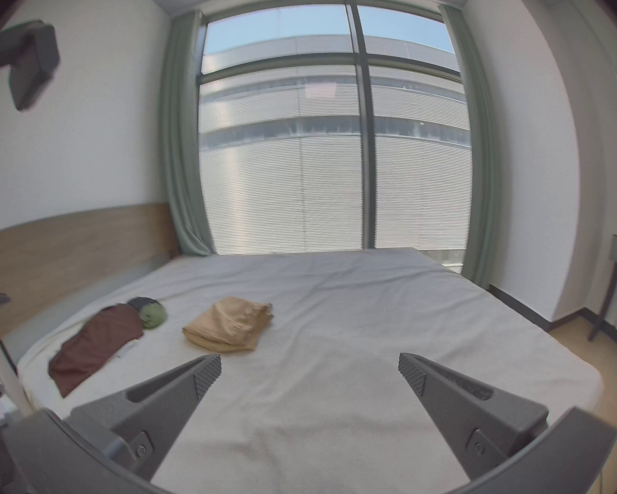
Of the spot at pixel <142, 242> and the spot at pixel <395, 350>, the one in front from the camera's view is the spot at pixel <395, 350>.
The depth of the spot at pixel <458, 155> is 132 cm.
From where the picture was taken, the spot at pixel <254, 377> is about 37 cm away.
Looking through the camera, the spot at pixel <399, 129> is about 134 cm away.
